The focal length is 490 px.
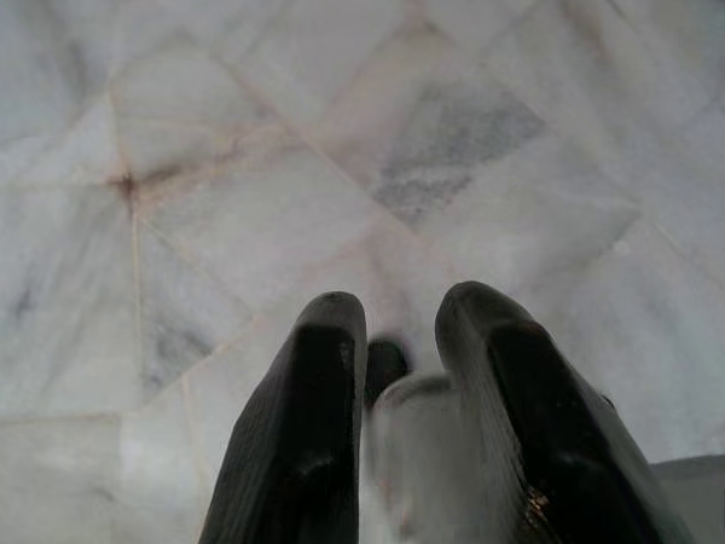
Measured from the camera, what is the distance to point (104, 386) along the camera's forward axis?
642 mm

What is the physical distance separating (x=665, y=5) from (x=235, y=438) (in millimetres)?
966

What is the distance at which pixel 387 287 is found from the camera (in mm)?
654

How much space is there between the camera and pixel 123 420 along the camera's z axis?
25.01 inches

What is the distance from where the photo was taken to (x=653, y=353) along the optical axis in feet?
2.130

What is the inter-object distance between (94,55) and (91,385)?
1.504 feet

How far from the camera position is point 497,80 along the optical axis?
0.685 m

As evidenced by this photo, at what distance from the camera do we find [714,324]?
65.2 cm

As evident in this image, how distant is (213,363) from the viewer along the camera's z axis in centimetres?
64.4

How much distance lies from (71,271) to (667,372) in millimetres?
807

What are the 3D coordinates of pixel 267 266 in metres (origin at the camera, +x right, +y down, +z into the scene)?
(-0.126, -0.007, 0.660)

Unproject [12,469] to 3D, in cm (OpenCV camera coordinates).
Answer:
(-44.6, 25.2, 63.1)

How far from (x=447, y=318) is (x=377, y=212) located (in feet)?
1.897

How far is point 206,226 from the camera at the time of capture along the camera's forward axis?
2.191 ft

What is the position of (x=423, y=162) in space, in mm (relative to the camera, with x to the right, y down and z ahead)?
(83, -148, 673)

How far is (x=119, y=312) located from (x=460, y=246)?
0.463 m

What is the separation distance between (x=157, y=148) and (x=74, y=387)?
1.104 ft

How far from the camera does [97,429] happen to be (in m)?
0.634
